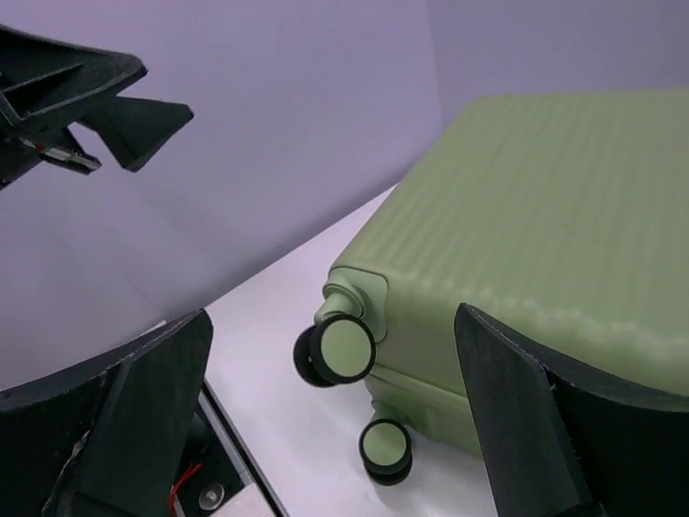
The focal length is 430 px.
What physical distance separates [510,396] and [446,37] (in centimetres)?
90.6

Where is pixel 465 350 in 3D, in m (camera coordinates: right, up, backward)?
(0.039, -0.029, -0.138)

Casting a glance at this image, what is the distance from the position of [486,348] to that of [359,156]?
770 millimetres

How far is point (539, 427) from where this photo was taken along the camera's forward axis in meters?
0.085

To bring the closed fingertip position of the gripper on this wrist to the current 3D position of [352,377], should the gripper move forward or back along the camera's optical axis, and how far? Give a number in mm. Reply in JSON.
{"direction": "forward", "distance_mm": 175}

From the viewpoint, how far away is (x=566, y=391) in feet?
0.251

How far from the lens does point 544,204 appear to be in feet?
1.184

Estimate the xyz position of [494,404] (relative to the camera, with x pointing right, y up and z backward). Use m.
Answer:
(0.039, -0.038, -0.111)

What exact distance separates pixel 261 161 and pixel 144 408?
682mm

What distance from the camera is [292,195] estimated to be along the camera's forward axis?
80.5 cm

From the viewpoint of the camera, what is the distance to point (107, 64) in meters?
0.269

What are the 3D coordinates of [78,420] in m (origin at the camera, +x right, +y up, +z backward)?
(-0.049, -0.029, -0.076)

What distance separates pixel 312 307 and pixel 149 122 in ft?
1.342

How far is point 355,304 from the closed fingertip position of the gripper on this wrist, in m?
0.211

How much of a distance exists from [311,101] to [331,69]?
0.065 metres

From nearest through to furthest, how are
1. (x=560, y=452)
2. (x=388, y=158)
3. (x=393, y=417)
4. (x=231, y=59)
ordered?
(x=560, y=452), (x=393, y=417), (x=231, y=59), (x=388, y=158)

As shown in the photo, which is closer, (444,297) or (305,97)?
(444,297)

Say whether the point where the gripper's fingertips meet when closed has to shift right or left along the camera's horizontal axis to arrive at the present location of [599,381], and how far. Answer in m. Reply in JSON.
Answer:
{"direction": "right", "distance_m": 0.054}

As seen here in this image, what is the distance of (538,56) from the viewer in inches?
28.41

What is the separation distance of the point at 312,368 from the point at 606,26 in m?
0.655

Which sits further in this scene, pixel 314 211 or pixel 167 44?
pixel 314 211

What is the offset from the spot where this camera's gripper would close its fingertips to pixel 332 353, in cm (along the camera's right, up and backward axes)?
(-0.6, -5.1, -17.3)

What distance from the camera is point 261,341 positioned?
2.183 feet

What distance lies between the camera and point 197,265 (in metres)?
0.758

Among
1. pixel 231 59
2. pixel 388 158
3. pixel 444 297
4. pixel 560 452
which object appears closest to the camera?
pixel 560 452

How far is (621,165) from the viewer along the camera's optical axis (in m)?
0.373

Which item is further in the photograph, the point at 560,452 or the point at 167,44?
the point at 167,44
